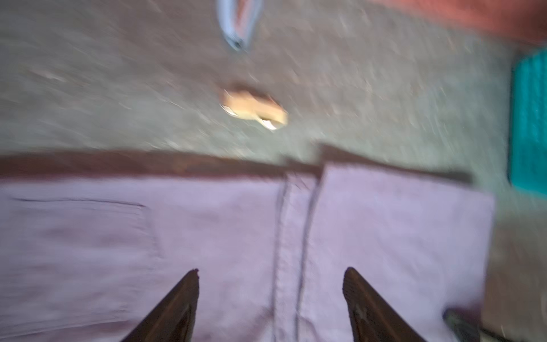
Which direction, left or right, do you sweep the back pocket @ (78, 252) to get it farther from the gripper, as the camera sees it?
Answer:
Left
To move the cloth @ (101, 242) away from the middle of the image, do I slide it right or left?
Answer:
Left
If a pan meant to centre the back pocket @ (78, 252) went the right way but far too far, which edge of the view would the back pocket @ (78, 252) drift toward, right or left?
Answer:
Right
